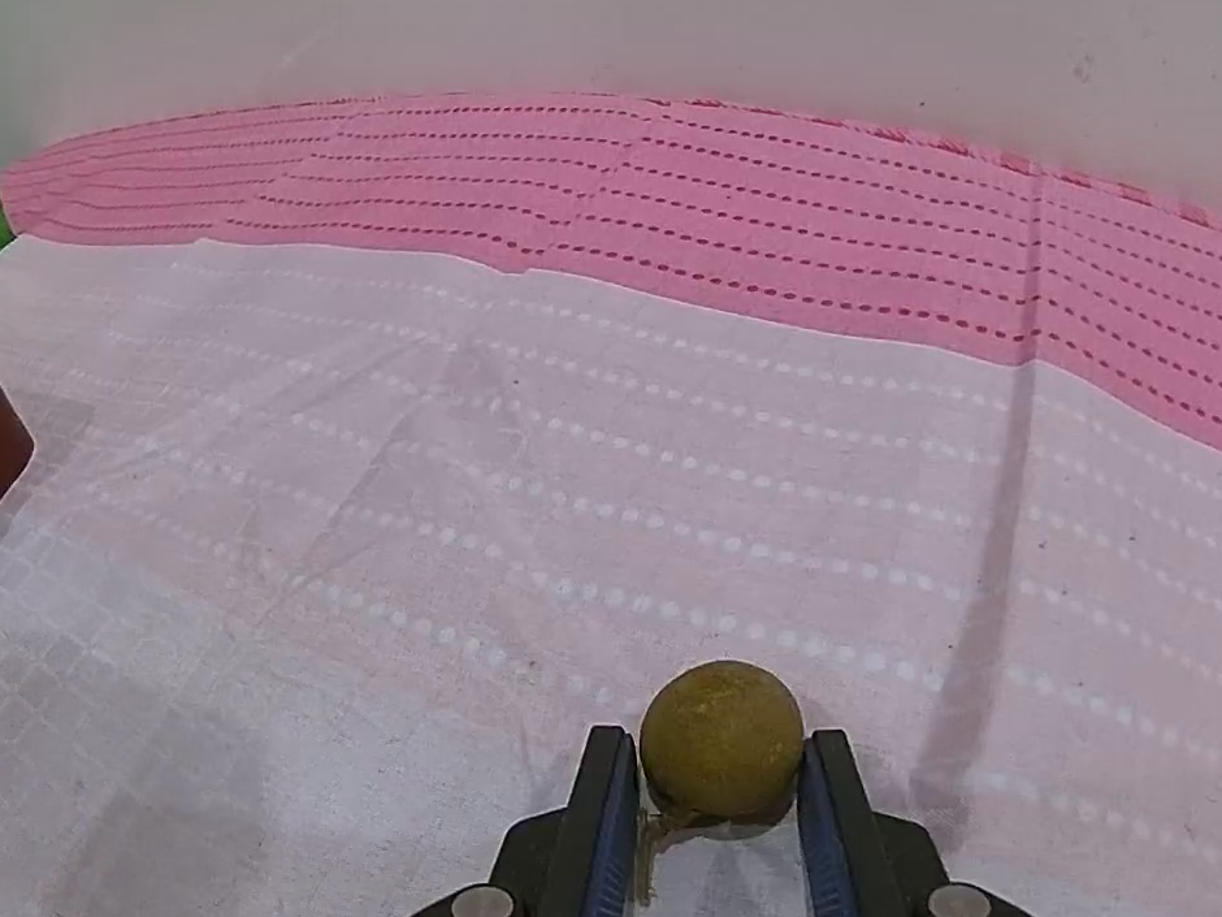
The width of the small rough olive-brown ball-shaped fruit located at (719, 740) is 1 inch.
